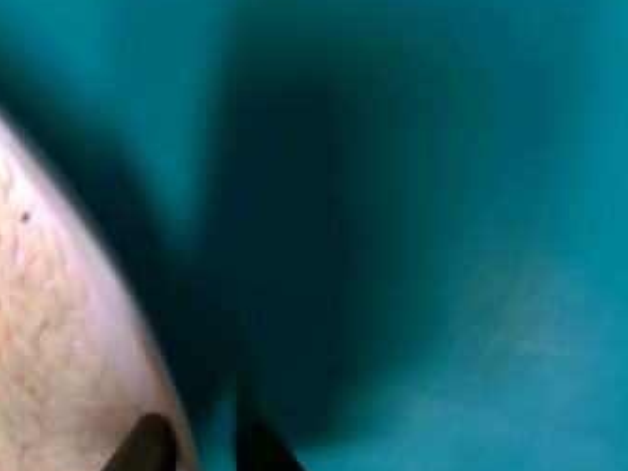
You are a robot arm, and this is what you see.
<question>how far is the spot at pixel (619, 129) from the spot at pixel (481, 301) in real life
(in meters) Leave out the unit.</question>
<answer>0.028</answer>
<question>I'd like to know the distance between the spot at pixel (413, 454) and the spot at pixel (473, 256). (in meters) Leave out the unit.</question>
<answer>0.034</answer>
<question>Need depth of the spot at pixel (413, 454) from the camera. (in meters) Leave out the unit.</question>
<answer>0.100</answer>
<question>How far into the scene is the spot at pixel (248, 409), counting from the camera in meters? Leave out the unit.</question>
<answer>0.096</answer>
